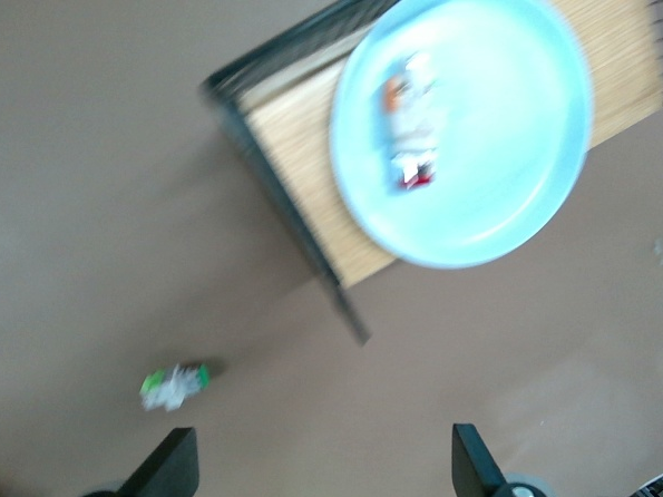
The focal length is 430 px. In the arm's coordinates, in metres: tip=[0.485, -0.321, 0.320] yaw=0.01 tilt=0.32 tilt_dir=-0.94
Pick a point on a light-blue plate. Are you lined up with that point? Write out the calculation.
Light-blue plate: pixel (513, 89)
Spot straight below the gripper: (287, 231)
Error right in the image ~ 0.159 m
Error up in the image ~ 0.131 m
Image right, in the arm's axes = (cos(yaw), sin(yaw)) = (cos(0.01), sin(0.01)) = (1.000, 0.010)
Image up, in the arm's axes = (-sin(yaw), cos(yaw)) = (-0.010, 1.000)
Move = error right * image right + error up * image up = 0.159 * (1.000, 0.010) + 0.131 * (-0.010, 1.000) = (0.158, 0.133) m
New position = tip + move = (0.485, -0.321) + (0.158, 0.133) = (0.643, -0.188) m
Length of the move = sqrt(0.158**2 + 0.133**2) = 0.207 m
Lined up (within 0.02 m)? 0.207 >= 0.02, so no
